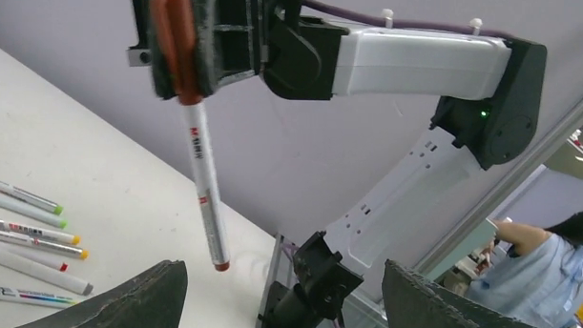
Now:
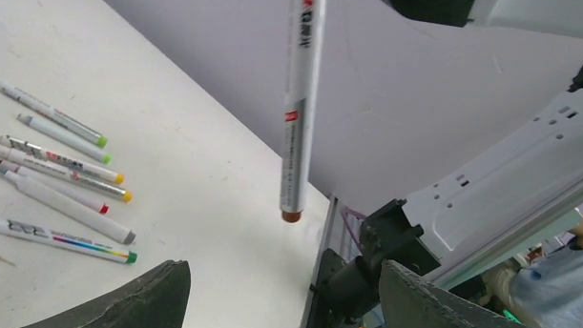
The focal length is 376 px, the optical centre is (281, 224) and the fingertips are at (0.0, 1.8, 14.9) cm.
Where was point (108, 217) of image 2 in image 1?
[67, 274]
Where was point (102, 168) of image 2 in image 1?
[59, 232]
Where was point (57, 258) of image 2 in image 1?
[24, 312]
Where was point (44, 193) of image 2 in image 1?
[9, 259]
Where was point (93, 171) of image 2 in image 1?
[52, 235]
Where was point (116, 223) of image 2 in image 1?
[75, 278]
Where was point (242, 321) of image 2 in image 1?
out of view
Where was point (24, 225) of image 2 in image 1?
out of view
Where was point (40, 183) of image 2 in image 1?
[5, 251]
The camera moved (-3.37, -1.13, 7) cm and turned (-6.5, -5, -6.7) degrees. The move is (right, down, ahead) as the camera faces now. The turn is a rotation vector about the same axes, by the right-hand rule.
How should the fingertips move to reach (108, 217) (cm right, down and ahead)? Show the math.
In image 1: (67, 274)
Lens distortion: small
With the camera's turn undone = (67, 274) rotated by (6.5, 5, 6.7) degrees = (108, 208)
Shift in y = 208 - 217 = -9 px, too small to triangulate
Depth by eye ~ 31.7 cm
Right of the camera ~ -14.8 cm
Down from the camera ~ -0.5 cm
From the fingertips = (right, down, depth) - fingertips = (-14.8, -0.5, 31.7) - (0.0, 1.8, 14.9) = (-14.8, -2.3, 16.8) cm
Would the fingertips close on that exact spot? no
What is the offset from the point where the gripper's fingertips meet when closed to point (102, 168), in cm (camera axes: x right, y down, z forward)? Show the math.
In image 1: (59, 232)
Lens distortion: small
With the camera's turn undone = (59, 232) rotated by (6.5, 5, 6.7) degrees = (103, 167)
Shift in x = 103 - 102 = 1 px, too small to triangulate
Depth by eye ~ 34.8 cm
Right of the camera ~ -16.8 cm
Down from the camera ~ -5.2 cm
From the fingertips = (right, down, depth) - fingertips = (-16.8, -5.2, 34.8) - (0.0, 1.8, 14.9) = (-16.8, -7.0, 19.9) cm
Would the fingertips close on that exact spot? no
